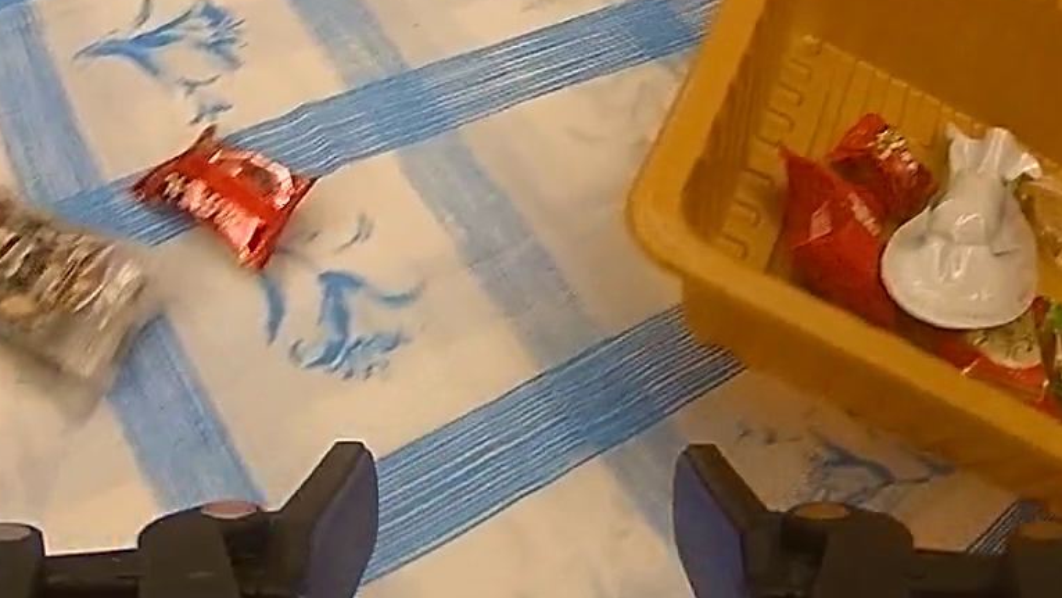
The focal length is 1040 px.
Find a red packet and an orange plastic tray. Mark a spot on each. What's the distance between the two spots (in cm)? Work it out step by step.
Red packet: pixel (222, 196), depth ≈ 29.4 cm
Orange plastic tray: pixel (702, 154), depth ≈ 27.3 cm
Difference in the image plane ≈ 13.6 cm
Depth difference = 29.4 − 27.3 = 2.1 cm
Straight-line distance = √(difference in the image plane² + depth difference²) = √(13.6² + 2.1²) = 13.8 cm
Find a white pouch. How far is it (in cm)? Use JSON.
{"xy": [967, 237], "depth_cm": 32.0}
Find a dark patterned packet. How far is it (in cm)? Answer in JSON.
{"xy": [7, 264], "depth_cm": 25.6}
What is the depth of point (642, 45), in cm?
38.4
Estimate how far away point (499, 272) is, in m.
0.312
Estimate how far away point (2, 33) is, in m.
0.326
